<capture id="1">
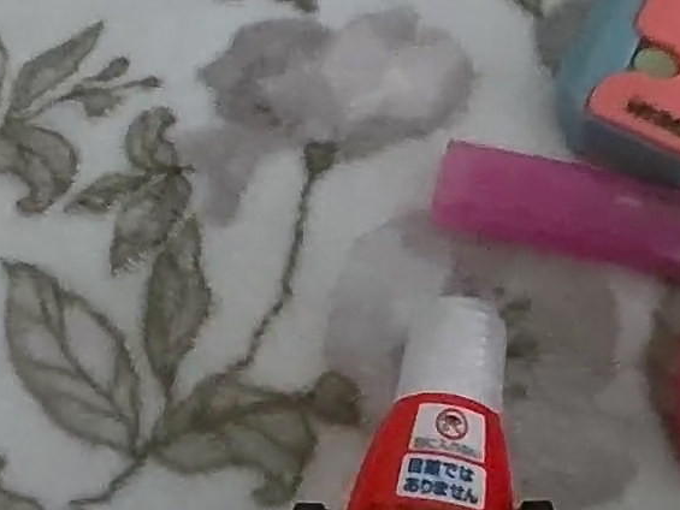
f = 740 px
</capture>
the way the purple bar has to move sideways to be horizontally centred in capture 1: left.
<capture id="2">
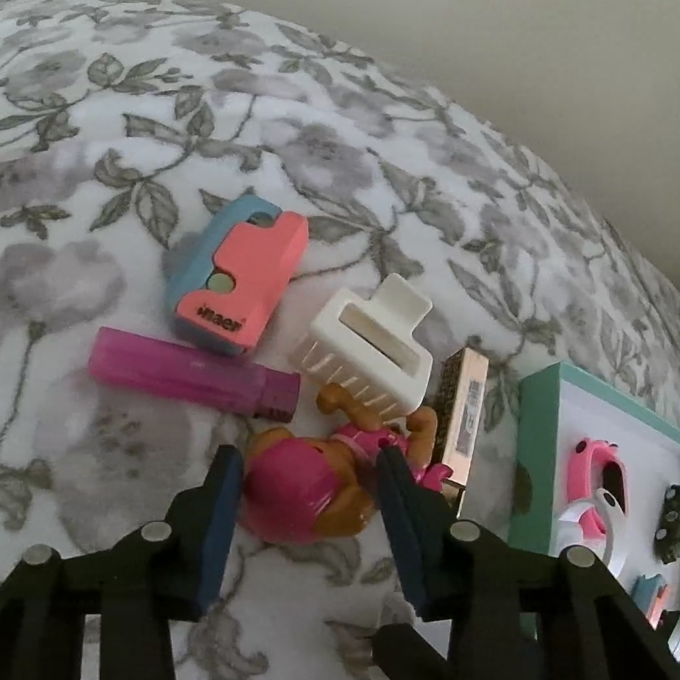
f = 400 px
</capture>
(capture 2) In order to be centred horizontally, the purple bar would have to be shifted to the right.
